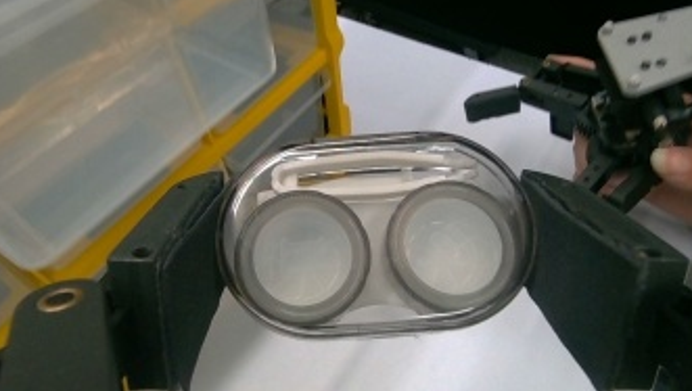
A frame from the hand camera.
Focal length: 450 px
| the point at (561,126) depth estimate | 33.4cm |
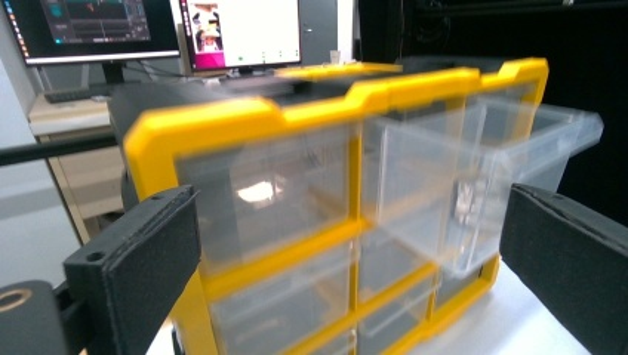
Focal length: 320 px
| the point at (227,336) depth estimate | 21.4cm |
